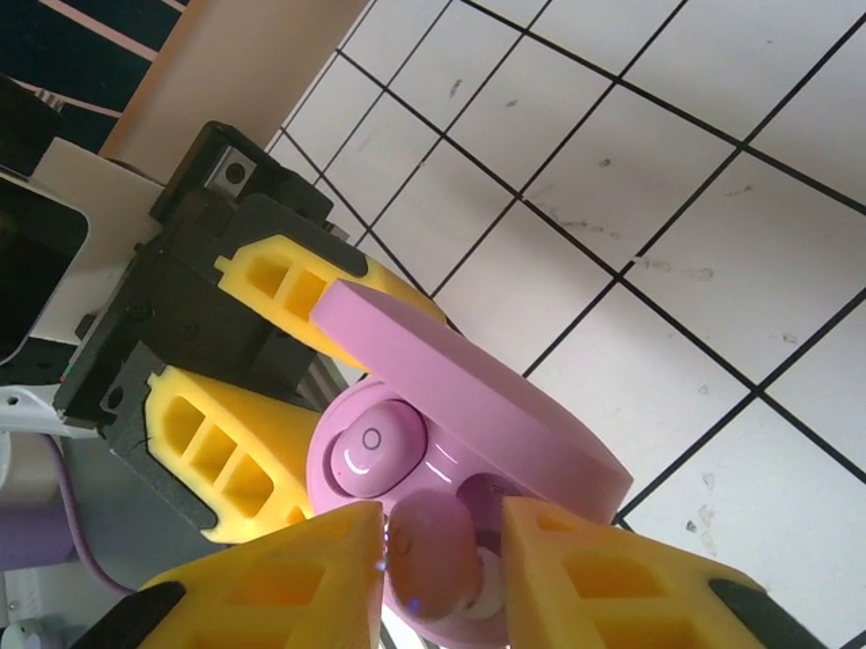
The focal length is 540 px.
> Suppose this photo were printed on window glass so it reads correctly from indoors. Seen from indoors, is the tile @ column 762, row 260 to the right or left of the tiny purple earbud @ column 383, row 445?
right
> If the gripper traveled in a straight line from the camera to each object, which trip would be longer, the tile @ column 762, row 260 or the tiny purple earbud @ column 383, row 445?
the tile
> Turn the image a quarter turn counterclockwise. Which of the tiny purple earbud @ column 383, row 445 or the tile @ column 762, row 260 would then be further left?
the tile
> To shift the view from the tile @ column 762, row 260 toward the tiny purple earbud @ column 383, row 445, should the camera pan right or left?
left
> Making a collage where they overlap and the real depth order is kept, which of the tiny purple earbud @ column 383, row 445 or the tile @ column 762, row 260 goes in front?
the tiny purple earbud
